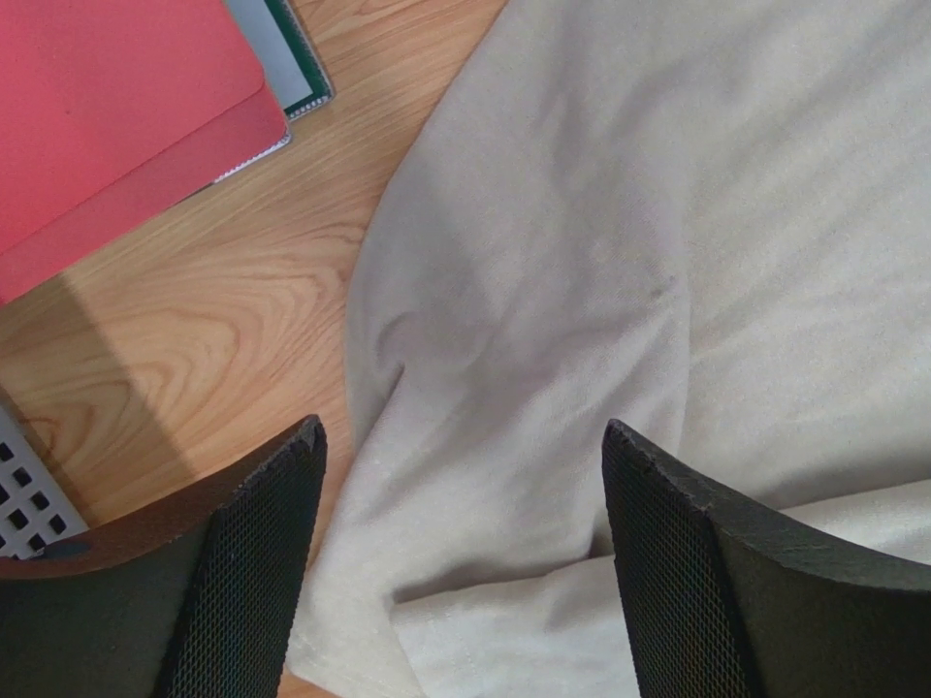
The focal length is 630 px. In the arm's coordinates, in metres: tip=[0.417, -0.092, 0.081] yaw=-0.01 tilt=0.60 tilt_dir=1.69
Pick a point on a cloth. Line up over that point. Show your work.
Cloth: at (721, 240)
Going straight down, the gripper lands at: (481, 354)
Offset right in the picture ≈ 0.076 m
Offset up in the picture ≈ 0.040 m
Picture right, in the arm's axes = (cos(yaw), sin(yaw)) = (cos(-0.01), sin(-0.01)) = (1.000, -0.010)
Picture up, in the arm's axes = (-sin(yaw), cos(yaw)) = (0.010, 1.000)
Move = offset right × picture right + offset up × picture up = 0.076 × (1.000, -0.010) + 0.040 × (0.010, 1.000) = (0.076, 0.039) m
New position = tip + move = (0.417, -0.092) + (0.076, 0.039) = (0.493, -0.053) m
Length of the move = √(0.076² + 0.039²) = 0.085 m
Lined up already (within 0.02 m)? 0.085 ≥ 0.02, so no
